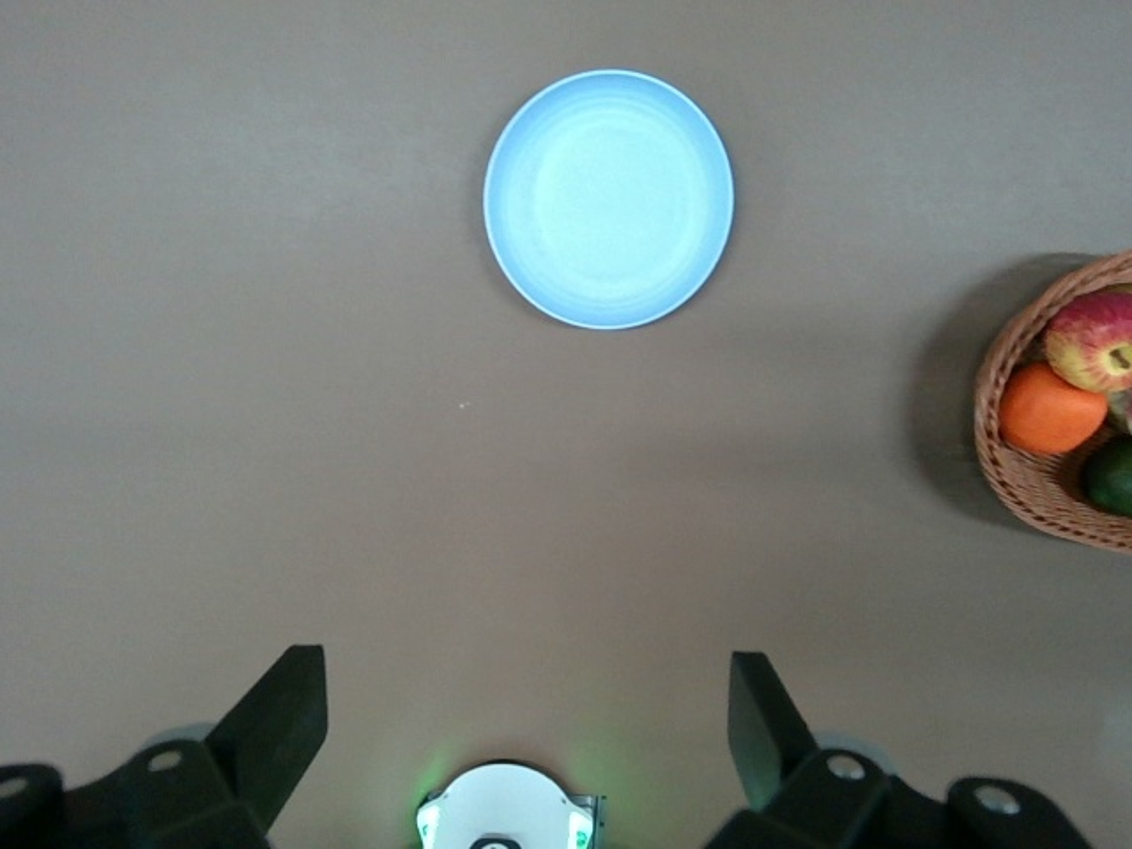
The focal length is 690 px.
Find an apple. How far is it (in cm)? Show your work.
Location: (1090, 331)
Endpoints: (1087, 294), (1087, 390)
Apparent size = 390 − 294 = 96 px
True size ≈ 7.1 cm
Distance = focal length × true size / apparent size = 690 × 7.1 / 96 = 51.0 cm
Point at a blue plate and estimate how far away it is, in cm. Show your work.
Location: (607, 186)
Endpoints: (608, 71), (608, 328)
Apparent size = 328 − 71 = 257 px
True size ≈ 19.7 cm
Distance = focal length × true size / apparent size = 690 × 19.7 / 257 = 52.9 cm
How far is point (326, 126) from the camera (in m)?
0.556
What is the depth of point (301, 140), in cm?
55.9
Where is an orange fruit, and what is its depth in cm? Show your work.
Location: (1047, 416)
Endpoints: (1029, 450), (1065, 381)
Apparent size = √((1065 − 1029)² + (450 − 381)²) = 78 px
True size ≈ 6.1 cm
Distance = focal length × true size / apparent size = 690 × 6.1 / 78 = 54.0 cm
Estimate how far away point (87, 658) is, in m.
0.697
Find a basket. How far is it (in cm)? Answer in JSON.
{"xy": [1039, 487], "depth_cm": 60.3}
